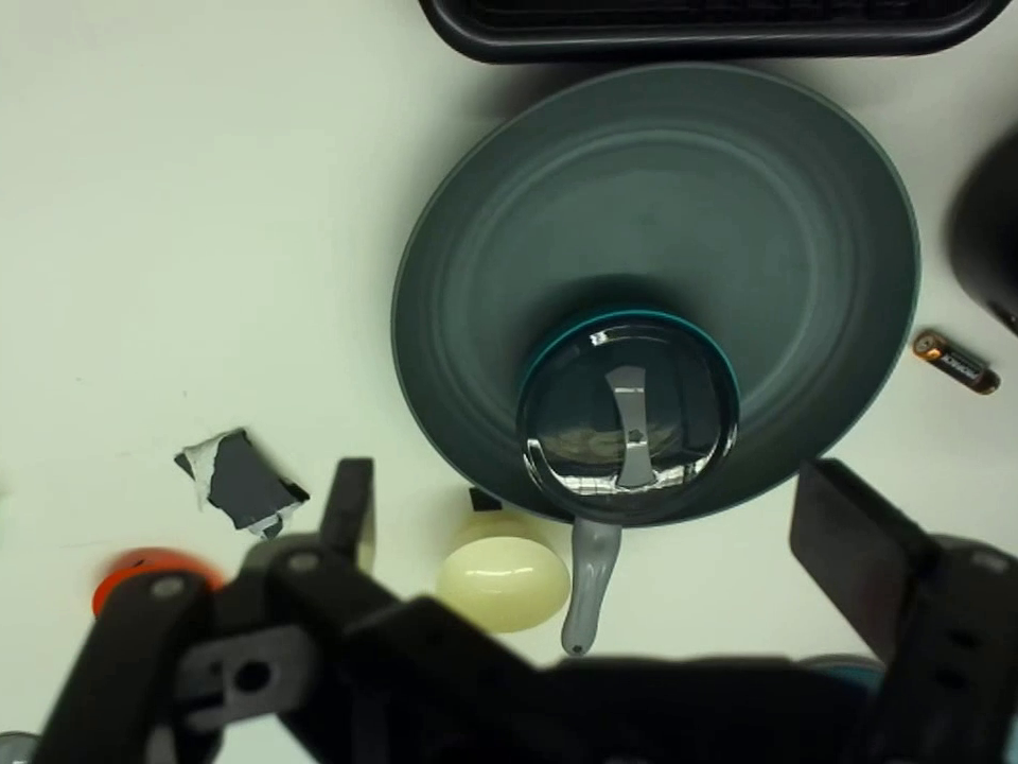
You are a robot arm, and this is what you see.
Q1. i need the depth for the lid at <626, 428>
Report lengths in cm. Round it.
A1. Approximately 39 cm

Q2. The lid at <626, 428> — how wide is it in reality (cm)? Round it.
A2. Approximately 11 cm

